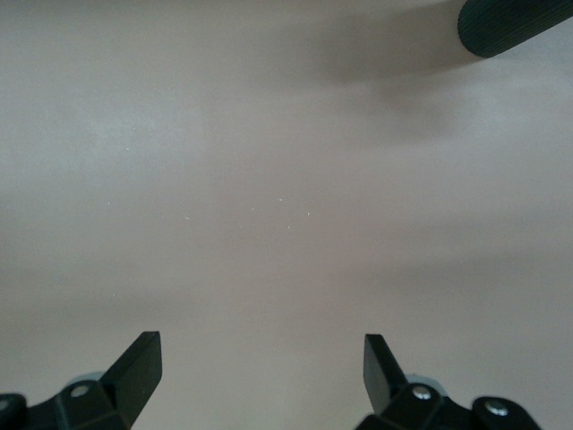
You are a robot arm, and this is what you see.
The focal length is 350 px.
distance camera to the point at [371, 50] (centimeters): 51
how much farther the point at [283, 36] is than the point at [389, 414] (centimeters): 41
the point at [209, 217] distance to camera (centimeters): 56
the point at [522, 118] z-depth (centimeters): 52
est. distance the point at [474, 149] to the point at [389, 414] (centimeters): 53
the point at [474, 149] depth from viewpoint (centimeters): 53
